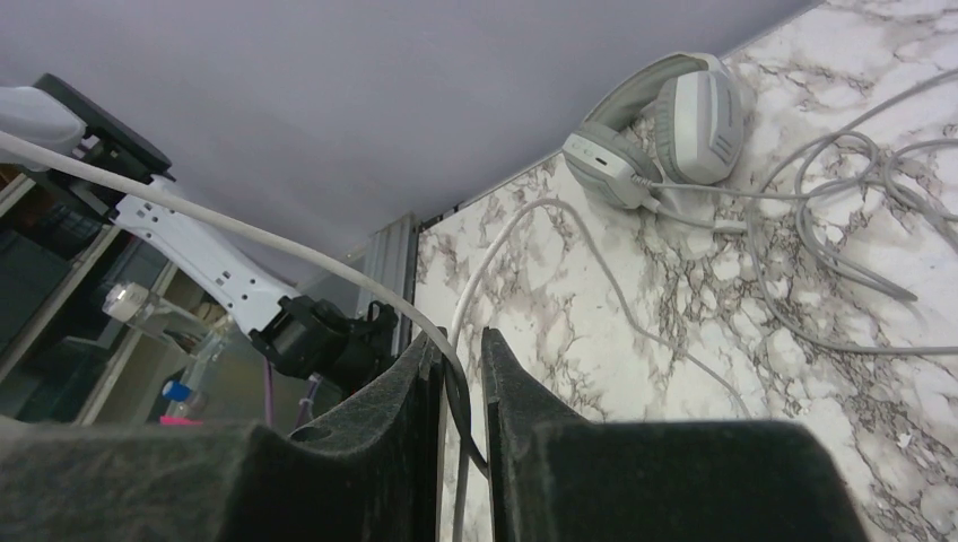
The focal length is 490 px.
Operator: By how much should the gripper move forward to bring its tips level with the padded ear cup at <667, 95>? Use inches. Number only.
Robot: 13.4
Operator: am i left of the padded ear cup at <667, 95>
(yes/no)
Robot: yes
